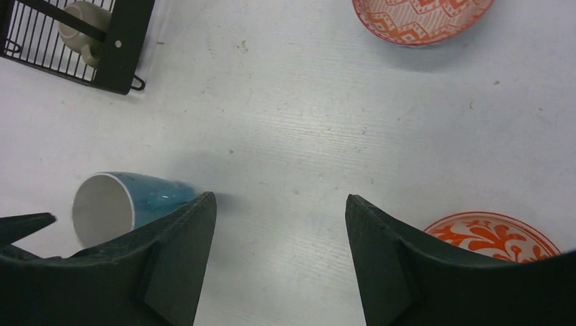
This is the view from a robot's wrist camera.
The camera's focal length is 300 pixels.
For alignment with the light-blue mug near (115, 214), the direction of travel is left.
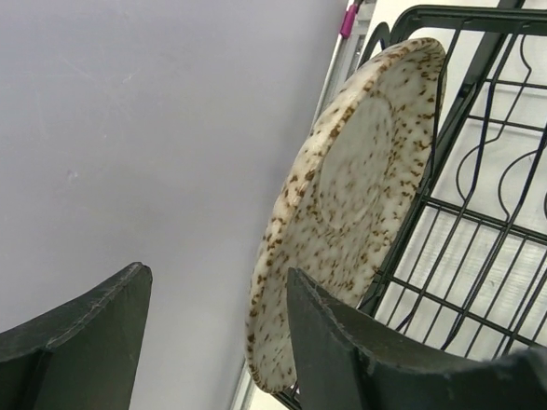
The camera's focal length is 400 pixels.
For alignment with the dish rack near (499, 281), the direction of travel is right.
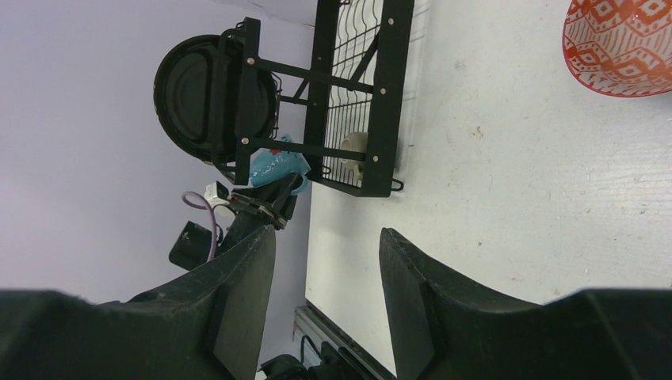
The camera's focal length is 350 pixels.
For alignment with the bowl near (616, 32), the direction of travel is right.
